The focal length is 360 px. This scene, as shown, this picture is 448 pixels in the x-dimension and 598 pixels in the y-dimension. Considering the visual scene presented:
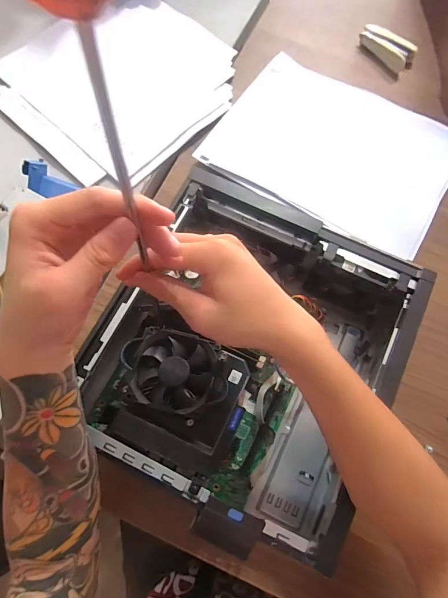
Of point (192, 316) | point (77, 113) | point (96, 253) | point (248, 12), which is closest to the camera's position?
point (96, 253)

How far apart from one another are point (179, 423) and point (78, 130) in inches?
17.63

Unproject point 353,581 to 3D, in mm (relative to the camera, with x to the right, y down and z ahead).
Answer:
(140, 305, 360)

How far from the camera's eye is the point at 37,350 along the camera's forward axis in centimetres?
23.7

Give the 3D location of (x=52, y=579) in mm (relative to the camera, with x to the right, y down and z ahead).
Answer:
(-145, 236, 280)

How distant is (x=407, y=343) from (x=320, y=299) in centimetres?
12.1

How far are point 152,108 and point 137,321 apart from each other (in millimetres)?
346

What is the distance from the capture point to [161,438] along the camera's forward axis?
1.039ft

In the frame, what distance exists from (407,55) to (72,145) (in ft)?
1.80

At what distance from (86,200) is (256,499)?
13.26 inches

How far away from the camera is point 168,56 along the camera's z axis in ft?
2.05

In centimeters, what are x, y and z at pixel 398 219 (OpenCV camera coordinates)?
(23.4, -10.4, 50.0)

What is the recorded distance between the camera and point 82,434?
283mm

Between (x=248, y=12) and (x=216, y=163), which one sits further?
(x=248, y=12)

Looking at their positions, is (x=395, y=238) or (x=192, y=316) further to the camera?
(x=395, y=238)

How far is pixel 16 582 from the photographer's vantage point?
273mm

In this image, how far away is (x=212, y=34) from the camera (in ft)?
2.12

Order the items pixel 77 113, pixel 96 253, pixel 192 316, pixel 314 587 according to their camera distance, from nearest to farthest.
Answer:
pixel 96 253 → pixel 192 316 → pixel 314 587 → pixel 77 113

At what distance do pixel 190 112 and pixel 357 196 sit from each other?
0.28 meters

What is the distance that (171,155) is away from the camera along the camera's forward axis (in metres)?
0.55

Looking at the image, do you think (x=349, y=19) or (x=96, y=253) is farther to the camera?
(x=349, y=19)

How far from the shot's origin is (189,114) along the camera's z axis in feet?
1.88

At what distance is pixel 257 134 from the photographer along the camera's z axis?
55.9 centimetres
